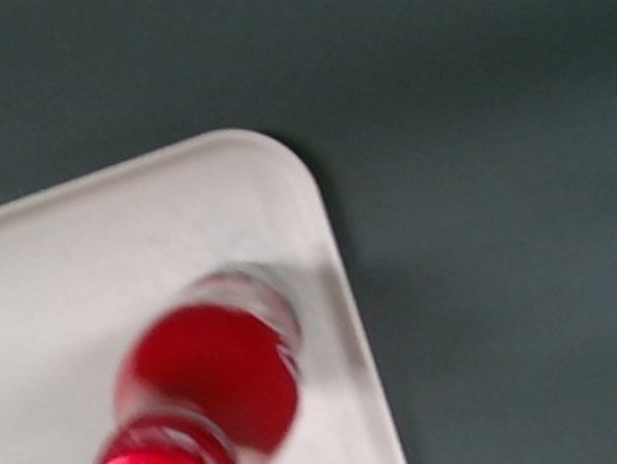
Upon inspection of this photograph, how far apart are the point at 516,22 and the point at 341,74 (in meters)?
0.070

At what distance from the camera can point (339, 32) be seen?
310 millimetres

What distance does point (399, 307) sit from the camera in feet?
1.040

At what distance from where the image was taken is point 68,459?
1.028 feet

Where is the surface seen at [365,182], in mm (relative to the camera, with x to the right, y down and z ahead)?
(22, -19, 314)

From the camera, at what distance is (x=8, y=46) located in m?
0.304

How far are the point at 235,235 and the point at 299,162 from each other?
0.128 feet

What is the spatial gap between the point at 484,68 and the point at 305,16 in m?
0.073

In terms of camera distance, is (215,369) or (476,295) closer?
(215,369)

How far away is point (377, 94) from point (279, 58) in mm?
41

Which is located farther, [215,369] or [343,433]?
[343,433]

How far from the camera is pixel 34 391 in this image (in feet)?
1.021

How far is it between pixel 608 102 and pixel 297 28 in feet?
0.411

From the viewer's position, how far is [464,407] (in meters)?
0.321

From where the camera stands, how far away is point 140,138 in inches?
12.15

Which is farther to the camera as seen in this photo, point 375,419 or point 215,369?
point 375,419

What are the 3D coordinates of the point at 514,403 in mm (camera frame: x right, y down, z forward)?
(85, 71, 321)

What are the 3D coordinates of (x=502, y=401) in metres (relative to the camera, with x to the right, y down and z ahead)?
(0.080, 0.071, 0.321)

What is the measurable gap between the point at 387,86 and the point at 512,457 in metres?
0.161

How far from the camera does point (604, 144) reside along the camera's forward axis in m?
0.317

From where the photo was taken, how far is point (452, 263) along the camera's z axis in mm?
317
